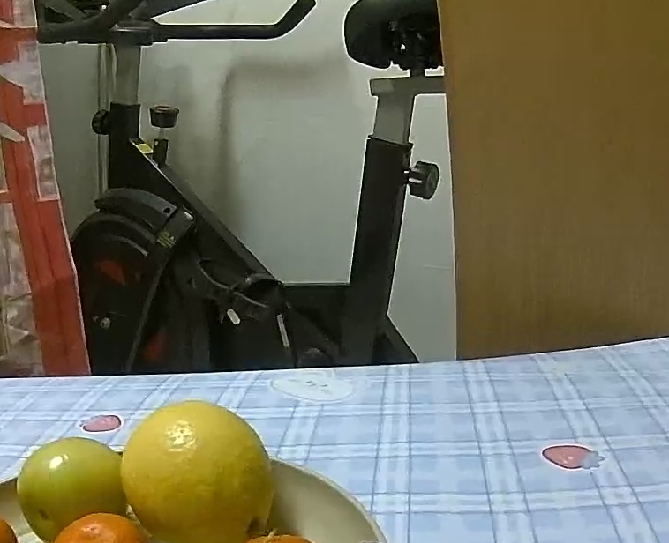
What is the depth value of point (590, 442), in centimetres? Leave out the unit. 31.0
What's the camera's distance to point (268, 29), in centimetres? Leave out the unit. 122.8
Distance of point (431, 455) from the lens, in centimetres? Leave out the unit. 31.0
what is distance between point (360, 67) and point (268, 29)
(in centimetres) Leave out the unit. 19.1
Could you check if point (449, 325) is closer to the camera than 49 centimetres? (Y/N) N
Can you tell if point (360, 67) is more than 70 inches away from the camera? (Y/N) N
